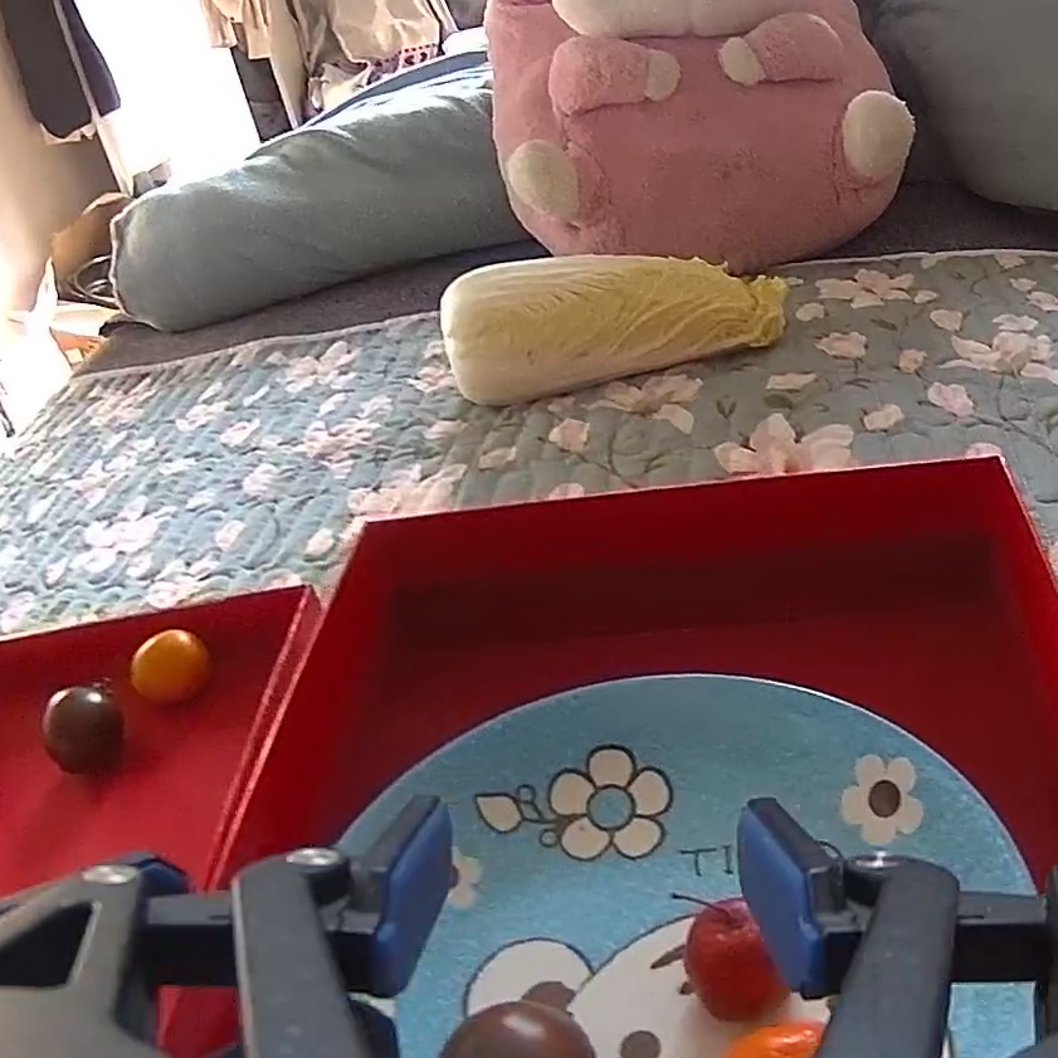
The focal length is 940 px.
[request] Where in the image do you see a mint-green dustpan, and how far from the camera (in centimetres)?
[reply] No mint-green dustpan visible
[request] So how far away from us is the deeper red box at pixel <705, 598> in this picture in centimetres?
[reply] 34.6
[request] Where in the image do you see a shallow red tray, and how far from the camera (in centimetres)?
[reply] <74, 810>, 34.9cm
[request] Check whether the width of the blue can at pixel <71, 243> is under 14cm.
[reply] Not found
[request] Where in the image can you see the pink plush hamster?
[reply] <691, 57>
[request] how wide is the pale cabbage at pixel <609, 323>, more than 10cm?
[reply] Nope
